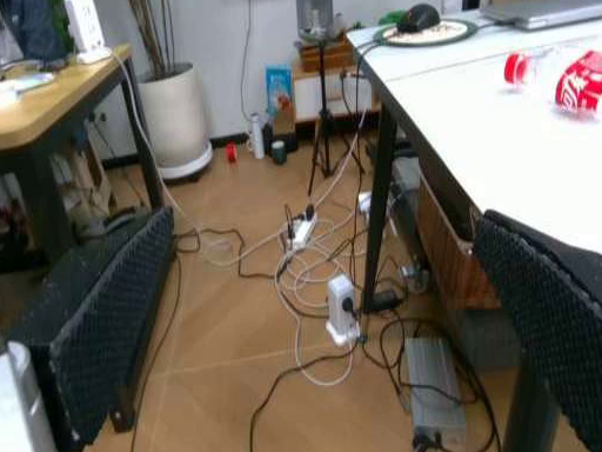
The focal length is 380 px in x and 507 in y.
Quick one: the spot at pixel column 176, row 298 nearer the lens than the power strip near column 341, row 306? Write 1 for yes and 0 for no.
0
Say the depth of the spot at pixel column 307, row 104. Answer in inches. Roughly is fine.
94 in
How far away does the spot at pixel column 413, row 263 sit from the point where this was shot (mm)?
1439 mm
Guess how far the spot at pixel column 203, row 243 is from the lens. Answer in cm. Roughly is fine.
188 cm
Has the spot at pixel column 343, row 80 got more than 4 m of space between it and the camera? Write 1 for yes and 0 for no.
0
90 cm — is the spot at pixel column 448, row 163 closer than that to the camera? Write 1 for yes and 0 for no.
1
